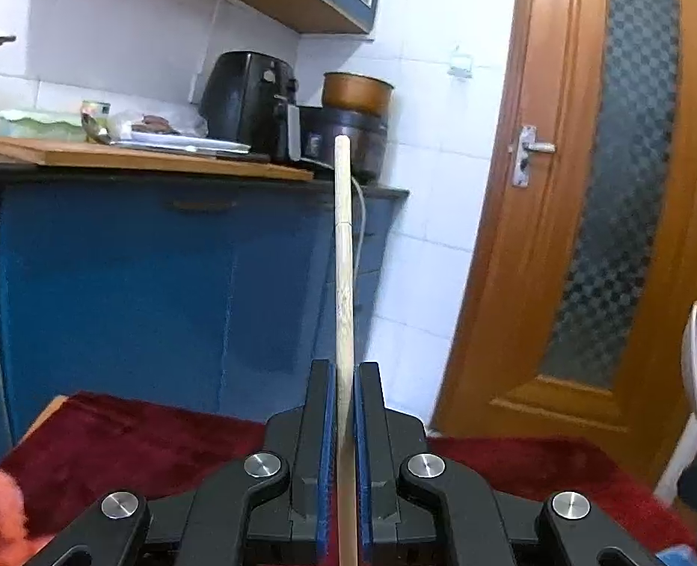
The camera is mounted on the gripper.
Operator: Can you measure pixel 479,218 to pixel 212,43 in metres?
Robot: My estimate is 0.997 meters.
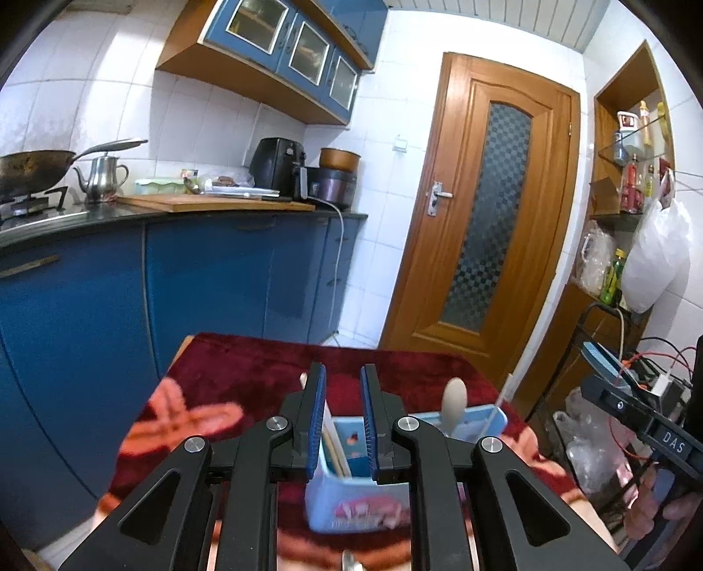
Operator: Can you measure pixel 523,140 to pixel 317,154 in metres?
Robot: My estimate is 1.228 meters.
